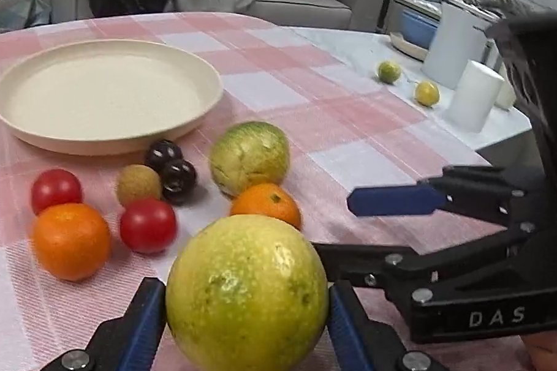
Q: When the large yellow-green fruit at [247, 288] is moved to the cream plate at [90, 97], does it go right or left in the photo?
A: left
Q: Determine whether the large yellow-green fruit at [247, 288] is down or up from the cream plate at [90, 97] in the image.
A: down
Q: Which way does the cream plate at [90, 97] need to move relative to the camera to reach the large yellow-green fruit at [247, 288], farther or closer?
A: closer
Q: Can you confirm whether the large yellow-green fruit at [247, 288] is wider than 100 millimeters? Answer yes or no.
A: no
